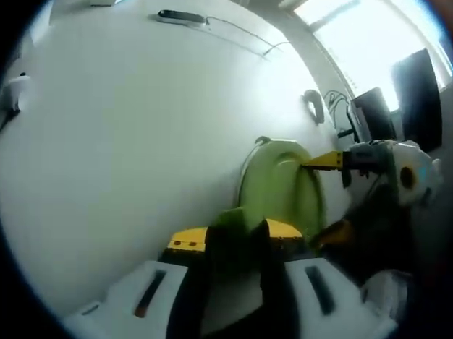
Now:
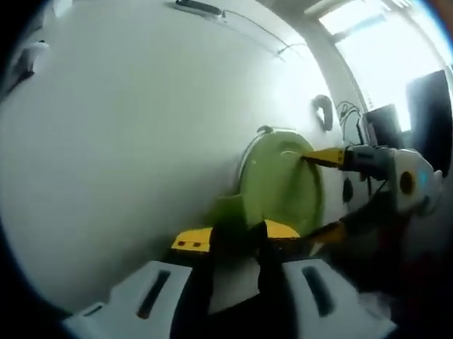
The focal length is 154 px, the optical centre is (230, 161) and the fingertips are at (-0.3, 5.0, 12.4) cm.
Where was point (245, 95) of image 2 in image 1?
[235, 103]
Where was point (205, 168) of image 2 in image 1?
[205, 183]
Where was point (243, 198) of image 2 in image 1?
[244, 210]
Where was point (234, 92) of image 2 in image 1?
[224, 102]
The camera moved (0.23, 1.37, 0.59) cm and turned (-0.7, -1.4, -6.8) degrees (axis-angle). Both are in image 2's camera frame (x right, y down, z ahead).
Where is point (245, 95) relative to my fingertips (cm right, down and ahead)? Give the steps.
Match in image 1: (235, 103)
Lens distortion: small
With the camera's turn undone = (235, 103) rotated by (0.7, 1.4, 6.8) degrees = (246, 102)
Disparity in y = 102 - 95 = 7 px, too small to triangulate
Depth ≈ 25.1 cm
Right of the camera ≈ 2.7 cm
Down from the camera ≈ -11.6 cm
Offset = (right, down, depth) - fingertips = (2.7, -11.6, 25.1) - (-0.3, 5.0, 12.4) = (3.0, -16.6, 12.7) cm
Between the fingers? no
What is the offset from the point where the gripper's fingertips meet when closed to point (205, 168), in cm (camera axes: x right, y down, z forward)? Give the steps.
Match in image 1: (205, 183)
Lens distortion: too large to triangulate
Depth ≈ 18.5 cm
Right of the camera = (x - centre x) * depth / focal length = (205 - 230) * 18.5 / 154 = -3.0 cm
Down from the camera = (y - centre y) * depth / focal length = (168 - 161) * 18.5 / 154 = 0.8 cm
Offset = (right, down, depth) - fingertips = (-3.0, 0.8, 18.5) - (-0.3, 5.0, 12.4) = (-2.7, -4.2, 6.1) cm
Between the fingers? no
